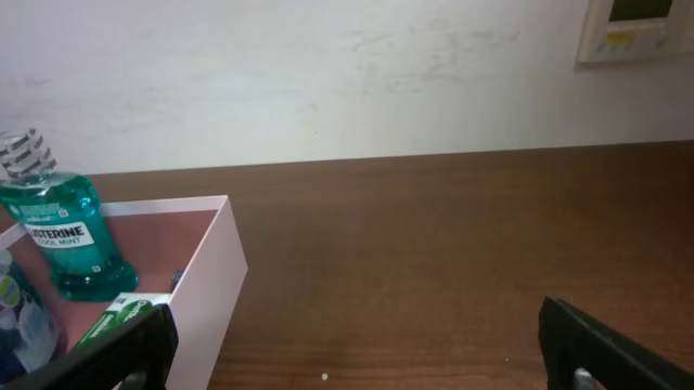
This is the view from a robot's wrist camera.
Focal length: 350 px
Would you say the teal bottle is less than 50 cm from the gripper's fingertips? Yes.
